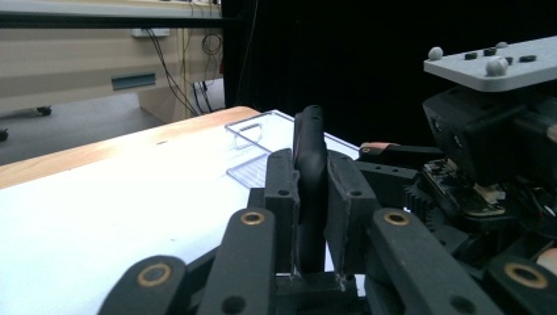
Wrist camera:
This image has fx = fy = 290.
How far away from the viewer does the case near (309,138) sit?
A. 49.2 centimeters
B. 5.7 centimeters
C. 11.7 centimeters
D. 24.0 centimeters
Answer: C.
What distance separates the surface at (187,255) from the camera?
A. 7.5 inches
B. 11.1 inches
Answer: B.
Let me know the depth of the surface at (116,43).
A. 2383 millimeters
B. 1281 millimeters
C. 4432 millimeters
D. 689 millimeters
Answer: B.
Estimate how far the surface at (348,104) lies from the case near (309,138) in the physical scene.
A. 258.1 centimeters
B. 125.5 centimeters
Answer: B.
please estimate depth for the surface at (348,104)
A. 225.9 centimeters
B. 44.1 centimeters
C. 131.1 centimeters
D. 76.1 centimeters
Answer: C.
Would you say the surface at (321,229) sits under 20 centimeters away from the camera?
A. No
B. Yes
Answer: B.
